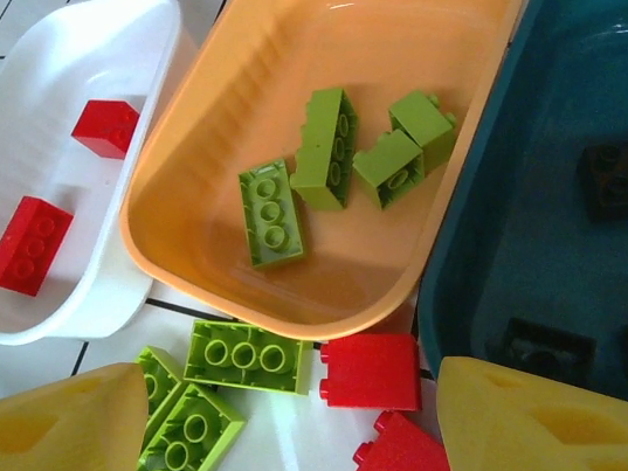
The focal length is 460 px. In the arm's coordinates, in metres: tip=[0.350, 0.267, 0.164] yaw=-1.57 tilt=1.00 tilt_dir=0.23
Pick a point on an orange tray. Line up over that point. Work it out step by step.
Orange tray: pixel (256, 35)
Going straight down, the gripper lands at: (386, 424)
Error right in the picture ≈ -0.052 m
Error up in the picture ≈ 0.234 m
Picture right, in the arm's axes = (cos(yaw), sin(yaw)) = (cos(-1.57), sin(-1.57)) = (0.001, -1.000)
Picture up, in the arm's axes = (-sin(yaw), cos(yaw)) = (1.000, 0.001)
Move = error right · picture right + error up · picture up = -0.052 · (0.001, -1.000) + 0.234 · (1.000, 0.001) = (0.234, 0.052) m
New position = tip + move = (0.350, 0.267) + (0.234, 0.052) = (0.584, 0.319) m
Distance to move = √(0.234² + 0.052²) = 0.240 m
Lined up already (within 0.02 m)? 0.240 ≥ 0.02, so no
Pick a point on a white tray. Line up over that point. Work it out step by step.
White tray: pixel (128, 275)
Going straight down, the gripper lands at: (386, 424)
Error right in the picture ≈ -0.131 m
Error up in the picture ≈ 0.080 m
Picture right, in the arm's axes = (cos(yaw), sin(yaw)) = (cos(-1.57), sin(-1.57)) = (0.001, -1.000)
Picture up, in the arm's axes = (-sin(yaw), cos(yaw)) = (1.000, 0.001)
Move = error right · picture right + error up · picture up = -0.131 · (0.001, -1.000) + 0.080 · (1.000, 0.001) = (0.080, 0.131) m
New position = tip + move = (0.350, 0.267) + (0.080, 0.131) = (0.430, 0.398) m
Distance to move = √(0.080² + 0.131²) = 0.153 m
Lined up already (within 0.02 m)? 0.153 ≥ 0.02, so no
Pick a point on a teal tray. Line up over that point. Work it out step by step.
Teal tray: pixel (513, 199)
Going straight down, the gripper lands at: (386, 424)
Error right in the picture ≈ 0.075 m
Error up in the picture ≈ 0.104 m
Picture right, in the arm's axes = (cos(yaw), sin(yaw)) = (cos(-1.57), sin(-1.57)) = (0.001, -1.000)
Picture up, in the arm's axes = (-sin(yaw), cos(yaw)) = (1.000, 0.001)
Move = error right · picture right + error up · picture up = 0.075 · (0.001, -1.000) + 0.104 · (1.000, 0.001) = (0.104, -0.075) m
New position = tip + move = (0.350, 0.267) + (0.104, -0.075) = (0.454, 0.192) m
Distance to move = √(0.104² + (-0.075)²) = 0.128 m
Lined up already (within 0.02 m)? 0.128 ≥ 0.02, so no
